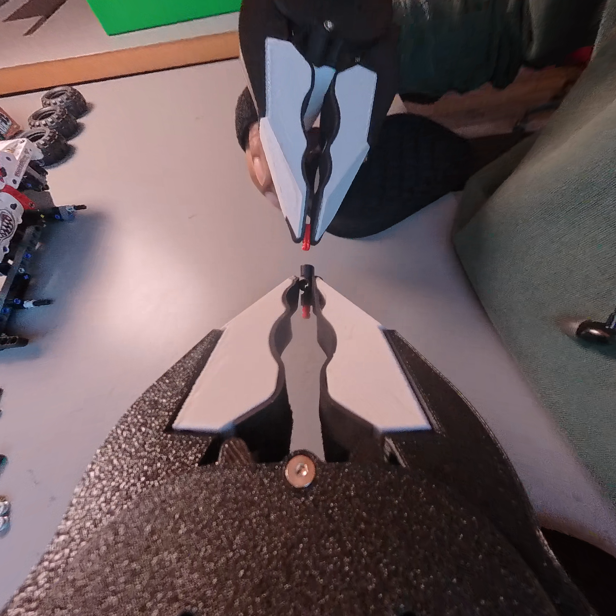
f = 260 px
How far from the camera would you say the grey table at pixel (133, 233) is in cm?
approx. 27.2 centimetres
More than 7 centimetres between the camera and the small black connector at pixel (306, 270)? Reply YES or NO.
YES
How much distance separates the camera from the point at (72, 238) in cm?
approx. 27.6 centimetres
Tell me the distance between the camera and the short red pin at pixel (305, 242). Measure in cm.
approx. 14.8 centimetres
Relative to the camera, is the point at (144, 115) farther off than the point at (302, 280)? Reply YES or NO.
YES
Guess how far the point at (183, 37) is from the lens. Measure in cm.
approx. 42.3 centimetres
